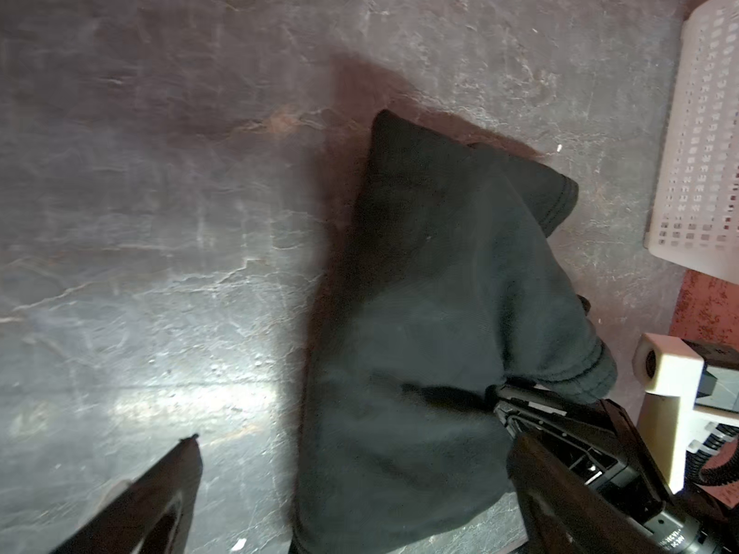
Say the depth of pixel (x=702, y=365). No need to be exact. 19 centimeters
I'd like the distance from the camera to pixel (x=534, y=84). No need to be exact. 27 centimeters
What distance separates pixel (x=535, y=290) from the camera? No need to be exact. 21 centimeters
Say whether pixel (x=675, y=388) sits closer to the lens than pixel (x=481, y=116) does. Write 1 for yes and 0 for no. 1
What's the as-the-crow-flies distance from pixel (x=340, y=159) to pixel (x=702, y=365)? No need to be exact. 24 centimeters
Pixel (x=340, y=159) closer than 9.3 centimeters to the lens? Write 1 for yes and 0 for no. 0
depth from camera for pixel (x=664, y=389)
No need to be exact. 20 centimeters
